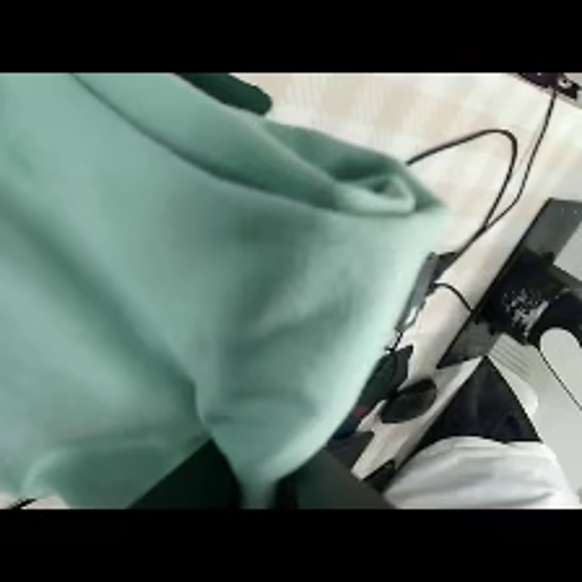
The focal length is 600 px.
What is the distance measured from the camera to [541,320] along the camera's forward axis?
96.2cm

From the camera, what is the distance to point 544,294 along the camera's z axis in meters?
0.95

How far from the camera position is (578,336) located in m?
0.93

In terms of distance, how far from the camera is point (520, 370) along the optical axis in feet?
3.99

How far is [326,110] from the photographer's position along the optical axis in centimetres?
48.5

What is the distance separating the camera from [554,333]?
94.9 centimetres

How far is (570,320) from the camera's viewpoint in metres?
0.93

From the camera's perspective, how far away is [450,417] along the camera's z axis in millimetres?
1258

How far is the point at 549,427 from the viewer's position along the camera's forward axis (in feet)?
3.91
